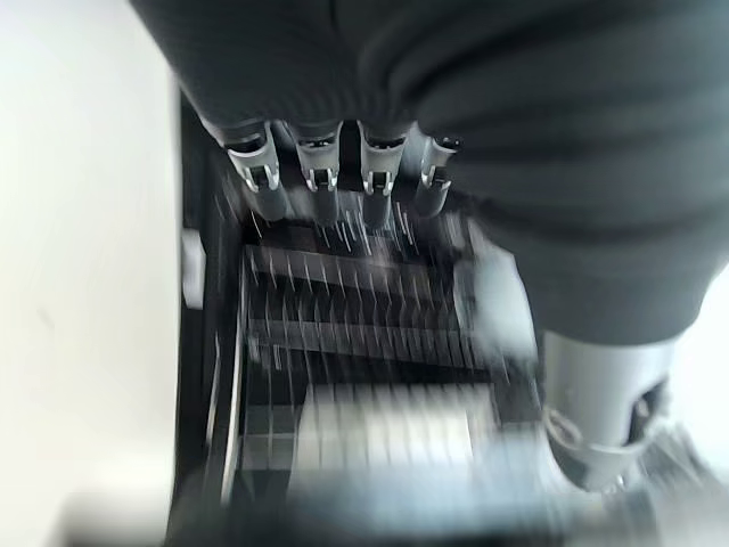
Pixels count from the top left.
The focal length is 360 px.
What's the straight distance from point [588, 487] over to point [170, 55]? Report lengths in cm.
I get 20.7 cm.
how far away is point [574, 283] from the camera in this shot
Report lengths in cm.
Estimated at 8.0 cm.
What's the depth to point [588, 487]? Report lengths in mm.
It's 155 mm away.
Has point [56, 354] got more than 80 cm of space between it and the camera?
No
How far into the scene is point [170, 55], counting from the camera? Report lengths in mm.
71 mm from the camera.
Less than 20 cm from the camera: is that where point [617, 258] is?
Yes
